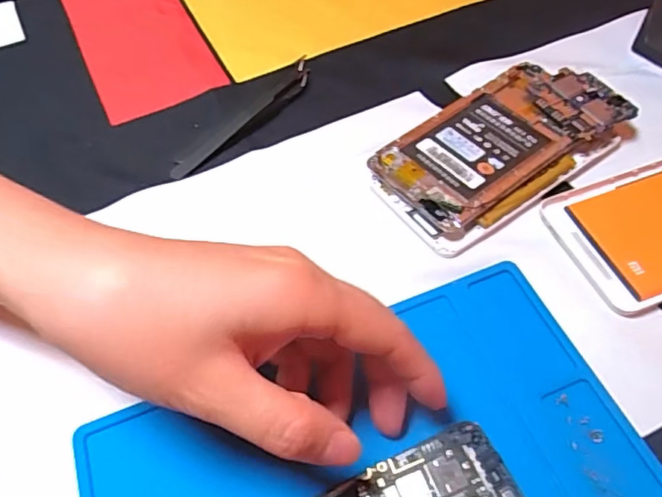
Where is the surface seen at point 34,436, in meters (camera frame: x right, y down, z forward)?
(-0.131, 0.083, 0.246)

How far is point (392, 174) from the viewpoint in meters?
0.32

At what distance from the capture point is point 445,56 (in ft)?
1.27

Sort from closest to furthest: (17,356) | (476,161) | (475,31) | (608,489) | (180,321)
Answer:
(180,321), (608,489), (17,356), (476,161), (475,31)

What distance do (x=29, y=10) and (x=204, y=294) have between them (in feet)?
1.34

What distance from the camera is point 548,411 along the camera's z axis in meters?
0.25

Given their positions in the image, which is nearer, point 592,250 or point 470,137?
point 592,250

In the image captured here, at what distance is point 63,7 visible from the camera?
1.488 ft

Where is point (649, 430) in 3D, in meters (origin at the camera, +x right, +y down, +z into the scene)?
(0.139, 0.079, 0.243)

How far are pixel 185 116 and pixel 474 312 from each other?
0.23 meters

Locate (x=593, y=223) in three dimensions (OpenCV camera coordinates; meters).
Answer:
(0.142, -0.013, 0.301)

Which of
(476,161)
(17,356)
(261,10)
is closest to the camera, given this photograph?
(17,356)

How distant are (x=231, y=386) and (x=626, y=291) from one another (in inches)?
8.13

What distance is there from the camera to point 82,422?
0.25 m

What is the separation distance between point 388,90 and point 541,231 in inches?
5.57

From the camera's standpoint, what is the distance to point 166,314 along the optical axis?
17.5cm

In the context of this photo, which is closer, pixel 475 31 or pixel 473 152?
pixel 473 152

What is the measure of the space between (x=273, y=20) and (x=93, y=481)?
35.3 cm

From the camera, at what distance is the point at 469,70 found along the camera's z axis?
15.01 inches

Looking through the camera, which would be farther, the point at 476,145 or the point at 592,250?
the point at 476,145

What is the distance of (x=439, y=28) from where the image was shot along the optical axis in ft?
1.36

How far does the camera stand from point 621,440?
239 millimetres

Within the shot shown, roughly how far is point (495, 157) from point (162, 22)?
28.5cm
